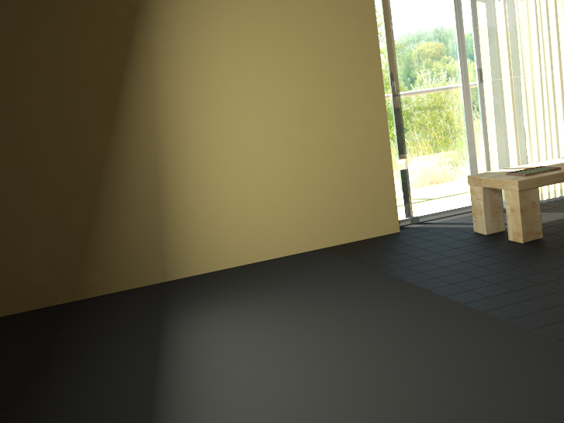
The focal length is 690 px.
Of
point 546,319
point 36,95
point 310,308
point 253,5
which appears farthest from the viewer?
point 253,5

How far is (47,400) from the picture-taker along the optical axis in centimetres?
287

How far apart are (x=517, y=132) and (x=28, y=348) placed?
12.8 ft

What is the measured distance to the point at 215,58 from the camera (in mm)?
4507

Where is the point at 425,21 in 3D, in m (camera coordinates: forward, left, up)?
(5.24, -1.10, 1.46)

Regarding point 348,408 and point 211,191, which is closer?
point 348,408

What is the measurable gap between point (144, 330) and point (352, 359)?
124cm

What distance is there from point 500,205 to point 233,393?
8.98ft

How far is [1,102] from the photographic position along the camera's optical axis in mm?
4070

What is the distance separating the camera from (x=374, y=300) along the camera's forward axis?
11.9 ft

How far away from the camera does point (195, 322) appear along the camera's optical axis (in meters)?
3.65

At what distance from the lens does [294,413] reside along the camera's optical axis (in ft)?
8.19

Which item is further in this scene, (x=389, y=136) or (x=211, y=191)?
(x=389, y=136)

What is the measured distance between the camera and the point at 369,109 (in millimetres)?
4957

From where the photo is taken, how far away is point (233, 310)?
3762mm

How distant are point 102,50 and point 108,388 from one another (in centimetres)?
223

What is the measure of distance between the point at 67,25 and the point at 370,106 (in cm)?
216

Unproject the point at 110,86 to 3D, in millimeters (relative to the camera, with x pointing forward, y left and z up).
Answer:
(4283, 1084, 789)

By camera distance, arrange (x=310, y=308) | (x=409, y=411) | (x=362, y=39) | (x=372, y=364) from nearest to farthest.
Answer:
(x=409, y=411) → (x=372, y=364) → (x=310, y=308) → (x=362, y=39)

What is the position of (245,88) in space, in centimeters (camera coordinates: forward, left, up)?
(461, 25, 83)

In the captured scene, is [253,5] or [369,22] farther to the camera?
[369,22]

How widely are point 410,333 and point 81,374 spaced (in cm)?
148

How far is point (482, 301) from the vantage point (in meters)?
3.42
